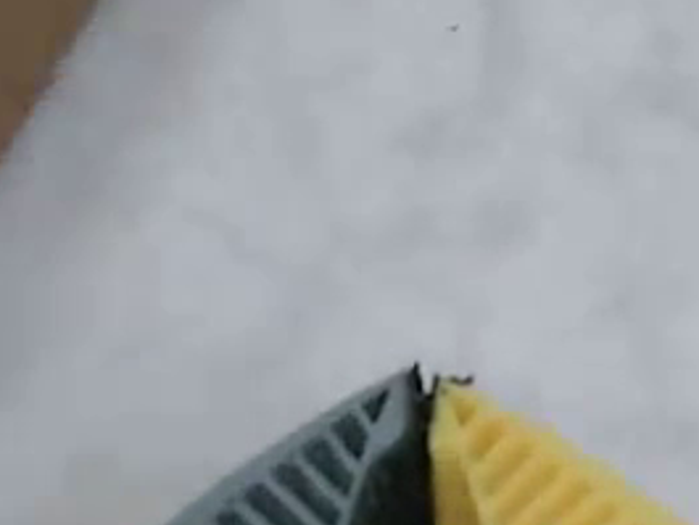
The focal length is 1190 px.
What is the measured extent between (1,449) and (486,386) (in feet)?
0.309

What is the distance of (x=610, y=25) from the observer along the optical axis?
19.0 cm

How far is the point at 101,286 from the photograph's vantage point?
0.737 feet

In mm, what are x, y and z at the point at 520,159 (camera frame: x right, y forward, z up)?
(28, 196, 17)

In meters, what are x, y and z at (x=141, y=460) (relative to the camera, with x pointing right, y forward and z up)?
(-0.037, 0.223, -0.035)

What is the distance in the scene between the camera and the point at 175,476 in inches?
8.70

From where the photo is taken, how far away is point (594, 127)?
0.191 metres

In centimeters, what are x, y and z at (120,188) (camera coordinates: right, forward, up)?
(-4.1, 22.2, 1.4)

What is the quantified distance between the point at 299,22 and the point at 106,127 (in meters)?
0.041

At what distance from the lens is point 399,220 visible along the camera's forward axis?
8.02 inches

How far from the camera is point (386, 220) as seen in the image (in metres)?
0.204

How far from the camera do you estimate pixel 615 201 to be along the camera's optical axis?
0.190 m

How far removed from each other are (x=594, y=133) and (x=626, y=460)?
5.4cm

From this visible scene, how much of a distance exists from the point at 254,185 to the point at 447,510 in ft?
0.341

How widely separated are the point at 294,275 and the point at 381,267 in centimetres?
1.6

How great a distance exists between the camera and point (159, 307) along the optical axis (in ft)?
0.723

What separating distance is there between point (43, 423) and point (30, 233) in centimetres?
3.5

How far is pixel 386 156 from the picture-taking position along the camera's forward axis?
204mm
